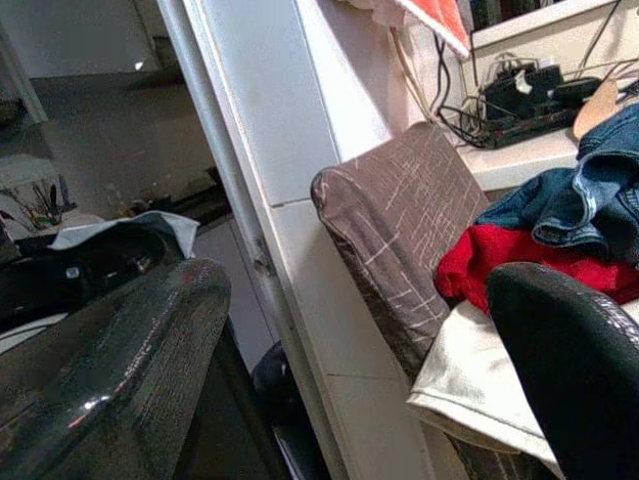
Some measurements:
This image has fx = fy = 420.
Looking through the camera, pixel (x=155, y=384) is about 6.5 centimeters away.
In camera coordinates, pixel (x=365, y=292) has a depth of 37.0 centimeters.
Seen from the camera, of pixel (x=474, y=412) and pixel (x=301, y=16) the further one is pixel (x=301, y=16).
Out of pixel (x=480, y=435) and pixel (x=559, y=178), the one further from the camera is pixel (x=559, y=178).
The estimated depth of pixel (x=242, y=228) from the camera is 57.6 centimeters.
